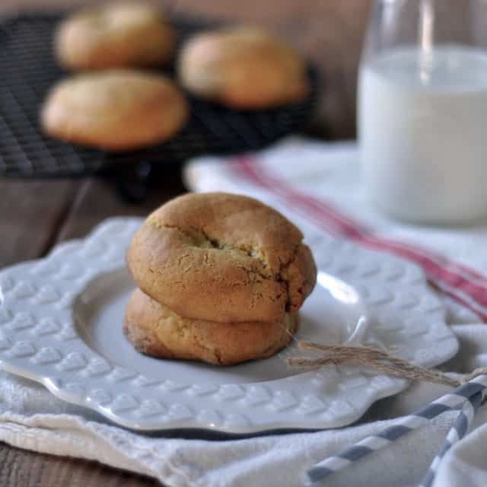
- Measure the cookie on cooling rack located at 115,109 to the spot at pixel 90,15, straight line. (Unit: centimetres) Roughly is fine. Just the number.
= 19
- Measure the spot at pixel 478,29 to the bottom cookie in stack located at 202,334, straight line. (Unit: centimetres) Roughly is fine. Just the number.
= 26
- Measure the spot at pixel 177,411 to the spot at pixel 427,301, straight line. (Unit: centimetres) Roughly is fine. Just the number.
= 14
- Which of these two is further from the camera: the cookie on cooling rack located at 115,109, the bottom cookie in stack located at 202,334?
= cookie on cooling rack
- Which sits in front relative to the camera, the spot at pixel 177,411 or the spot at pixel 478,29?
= spot at pixel 177,411
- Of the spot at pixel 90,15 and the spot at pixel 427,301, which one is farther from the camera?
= spot at pixel 90,15
